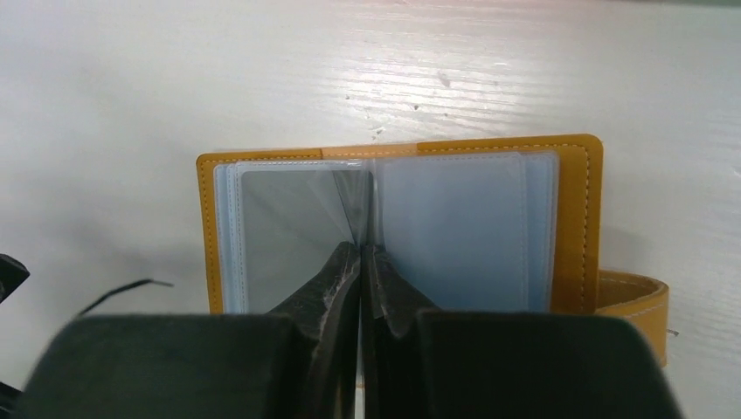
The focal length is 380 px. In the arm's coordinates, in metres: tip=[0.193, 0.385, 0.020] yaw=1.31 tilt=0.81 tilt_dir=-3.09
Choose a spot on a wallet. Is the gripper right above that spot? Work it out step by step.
Wallet: at (477, 209)
Spot straight below the gripper: (361, 254)
Gap right in the picture ≈ 0.044 m
Gap up in the picture ≈ 0.021 m
Picture right, in the arm's axes = (cos(yaw), sin(yaw)) = (cos(1.31), sin(1.31)) = (0.258, 0.966)
Picture up, in the arm's axes = (-sin(yaw), cos(yaw)) = (-0.966, 0.258)
Move = gap right × picture right + gap up × picture up = 0.044 × (0.258, 0.966) + 0.021 × (-0.966, 0.258) = (-0.009, 0.048) m
Goal = tip + move = (0.193, 0.385) + (-0.009, 0.048) = (0.184, 0.433) m
Distance to move = √((-0.009)² + 0.048²) = 0.049 m
Lined up (within 0.02 m)? 0.049 ≥ 0.02, so no
